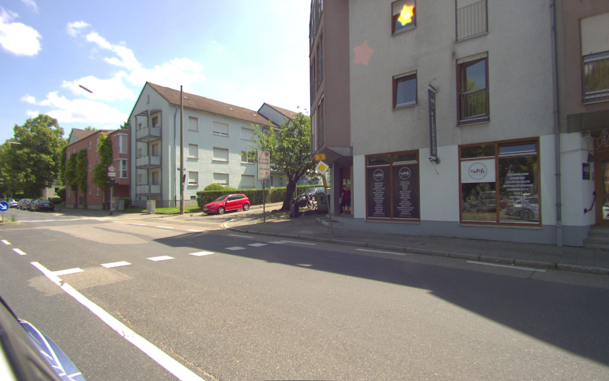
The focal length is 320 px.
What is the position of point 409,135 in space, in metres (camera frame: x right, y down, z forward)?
(4.02, -1.93, 11.65)

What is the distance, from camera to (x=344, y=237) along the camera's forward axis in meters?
11.2

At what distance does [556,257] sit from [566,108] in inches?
169

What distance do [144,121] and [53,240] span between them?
26.2m

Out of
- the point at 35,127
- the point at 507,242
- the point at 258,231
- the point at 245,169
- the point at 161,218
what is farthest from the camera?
the point at 35,127

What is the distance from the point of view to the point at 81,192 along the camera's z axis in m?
40.8

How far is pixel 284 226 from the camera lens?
15.2 meters

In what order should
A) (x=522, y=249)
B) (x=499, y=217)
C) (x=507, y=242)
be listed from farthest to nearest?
(x=499, y=217) > (x=507, y=242) > (x=522, y=249)

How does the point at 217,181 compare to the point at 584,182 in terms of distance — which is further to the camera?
the point at 217,181

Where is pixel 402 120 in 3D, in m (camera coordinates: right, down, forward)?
(3.84, -2.49, 11.81)

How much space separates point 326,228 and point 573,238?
8.00m

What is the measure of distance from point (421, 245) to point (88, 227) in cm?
1636

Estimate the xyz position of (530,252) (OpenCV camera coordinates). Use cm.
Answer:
(575, 153, 789)

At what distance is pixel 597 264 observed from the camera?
659cm

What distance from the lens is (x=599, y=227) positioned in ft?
29.1

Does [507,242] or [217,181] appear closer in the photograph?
[507,242]

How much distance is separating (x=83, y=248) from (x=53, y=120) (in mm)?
67530

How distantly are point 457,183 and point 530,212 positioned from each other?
217 centimetres

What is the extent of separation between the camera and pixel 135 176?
32.4 meters

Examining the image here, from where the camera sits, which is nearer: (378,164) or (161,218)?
(378,164)

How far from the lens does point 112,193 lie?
125 feet

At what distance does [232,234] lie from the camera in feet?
42.3

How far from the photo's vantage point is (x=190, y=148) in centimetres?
3254
